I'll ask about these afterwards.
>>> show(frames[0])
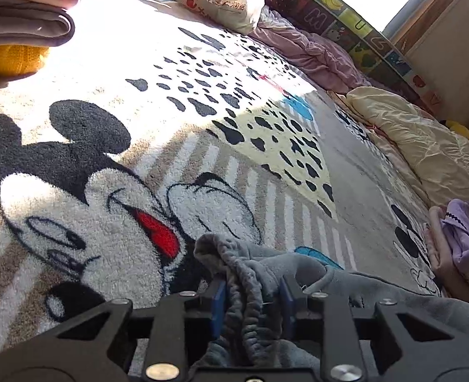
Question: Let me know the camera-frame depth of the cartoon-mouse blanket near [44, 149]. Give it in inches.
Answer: 7.1 in

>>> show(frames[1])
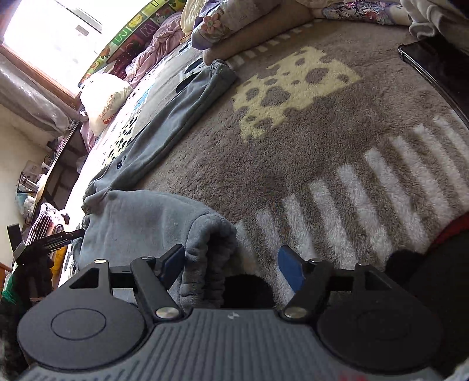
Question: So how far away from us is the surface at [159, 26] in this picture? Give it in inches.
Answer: 48.4 in

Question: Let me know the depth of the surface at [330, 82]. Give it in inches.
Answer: 7.0 in

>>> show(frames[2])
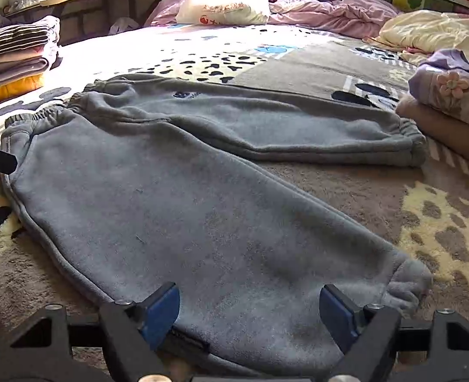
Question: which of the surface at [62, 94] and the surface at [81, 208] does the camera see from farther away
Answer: The surface at [62, 94]

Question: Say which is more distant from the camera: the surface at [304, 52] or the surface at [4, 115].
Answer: The surface at [304, 52]

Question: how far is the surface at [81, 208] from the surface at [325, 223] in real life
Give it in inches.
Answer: 7.5 in

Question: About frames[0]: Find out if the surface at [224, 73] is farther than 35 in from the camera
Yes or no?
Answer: No

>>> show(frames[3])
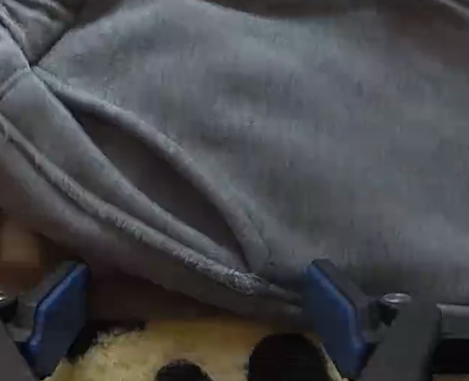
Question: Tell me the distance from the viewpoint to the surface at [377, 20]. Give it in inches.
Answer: 9.5 in

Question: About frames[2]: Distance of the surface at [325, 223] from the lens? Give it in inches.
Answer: 8.6 in

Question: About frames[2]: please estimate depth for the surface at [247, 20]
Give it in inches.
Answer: 44.2 in

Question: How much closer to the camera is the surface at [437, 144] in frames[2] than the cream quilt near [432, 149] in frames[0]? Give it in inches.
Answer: 19.4 in

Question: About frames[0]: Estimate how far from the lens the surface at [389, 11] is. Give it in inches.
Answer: 56.6 in

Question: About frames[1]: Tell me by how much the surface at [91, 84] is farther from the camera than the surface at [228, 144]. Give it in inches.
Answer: 31.9 in

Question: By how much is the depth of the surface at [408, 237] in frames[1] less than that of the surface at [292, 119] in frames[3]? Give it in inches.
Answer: 3.7 in

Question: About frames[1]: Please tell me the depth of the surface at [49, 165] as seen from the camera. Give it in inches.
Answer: 61.0 in

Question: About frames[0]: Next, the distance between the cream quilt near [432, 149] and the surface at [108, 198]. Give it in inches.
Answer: 39.9 in

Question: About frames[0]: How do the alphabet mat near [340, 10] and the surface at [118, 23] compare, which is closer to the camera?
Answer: The surface at [118, 23]

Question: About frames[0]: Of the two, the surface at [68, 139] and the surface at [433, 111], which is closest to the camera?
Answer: The surface at [68, 139]

